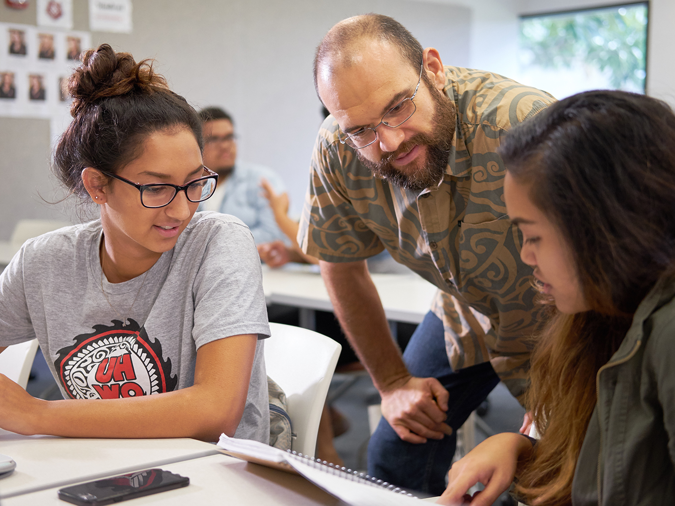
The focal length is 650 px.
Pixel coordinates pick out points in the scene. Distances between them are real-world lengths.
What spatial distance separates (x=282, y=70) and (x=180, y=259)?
4296mm

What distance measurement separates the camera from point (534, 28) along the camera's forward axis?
6.45m

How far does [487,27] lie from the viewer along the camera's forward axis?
6365 millimetres

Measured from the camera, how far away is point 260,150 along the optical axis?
206 inches

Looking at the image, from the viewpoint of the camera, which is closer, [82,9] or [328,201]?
[328,201]

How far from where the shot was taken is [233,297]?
1146mm

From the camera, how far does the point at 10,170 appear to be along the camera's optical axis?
14.4 ft

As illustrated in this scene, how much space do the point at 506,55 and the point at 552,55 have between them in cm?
46

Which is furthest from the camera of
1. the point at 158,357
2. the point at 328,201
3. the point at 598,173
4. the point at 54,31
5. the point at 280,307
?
the point at 54,31

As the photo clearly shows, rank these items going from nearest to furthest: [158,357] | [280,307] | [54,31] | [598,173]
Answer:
[598,173] < [158,357] < [280,307] < [54,31]

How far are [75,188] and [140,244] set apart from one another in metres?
0.17

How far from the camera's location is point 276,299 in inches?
101

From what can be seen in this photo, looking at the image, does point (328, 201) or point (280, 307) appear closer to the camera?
point (328, 201)

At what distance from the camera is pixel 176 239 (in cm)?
123

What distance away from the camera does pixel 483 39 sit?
250 inches

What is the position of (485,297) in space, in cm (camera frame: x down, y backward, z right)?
(10, -140, 32)

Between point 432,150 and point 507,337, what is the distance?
46 centimetres

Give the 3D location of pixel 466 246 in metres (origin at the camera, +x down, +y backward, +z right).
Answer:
(-0.01, -1.33, 0.26)

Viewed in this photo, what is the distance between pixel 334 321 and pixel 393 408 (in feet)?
4.37

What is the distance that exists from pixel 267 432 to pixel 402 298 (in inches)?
50.7

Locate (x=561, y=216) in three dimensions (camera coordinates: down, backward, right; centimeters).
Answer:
(-4, -79, 27)

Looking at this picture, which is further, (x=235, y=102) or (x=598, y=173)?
(x=235, y=102)

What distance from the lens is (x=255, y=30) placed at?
5.12 m
